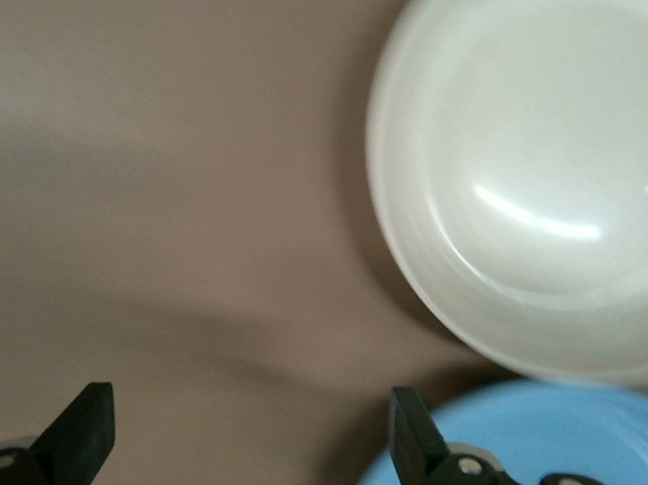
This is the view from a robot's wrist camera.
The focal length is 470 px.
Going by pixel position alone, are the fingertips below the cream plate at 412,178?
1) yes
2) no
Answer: 1
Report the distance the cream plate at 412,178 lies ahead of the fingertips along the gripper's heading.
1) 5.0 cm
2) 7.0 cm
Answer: 1
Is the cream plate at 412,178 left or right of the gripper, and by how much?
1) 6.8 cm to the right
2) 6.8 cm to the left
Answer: 1
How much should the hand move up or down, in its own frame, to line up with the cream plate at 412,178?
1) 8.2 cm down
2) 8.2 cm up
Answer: 2
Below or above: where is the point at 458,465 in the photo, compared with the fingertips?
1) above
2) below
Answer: 2
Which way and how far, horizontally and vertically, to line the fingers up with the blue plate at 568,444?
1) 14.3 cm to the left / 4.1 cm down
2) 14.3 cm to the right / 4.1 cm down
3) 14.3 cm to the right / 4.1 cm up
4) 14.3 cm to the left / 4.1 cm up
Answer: 2
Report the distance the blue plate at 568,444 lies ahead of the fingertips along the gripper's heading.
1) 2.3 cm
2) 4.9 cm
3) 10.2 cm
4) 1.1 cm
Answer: 2
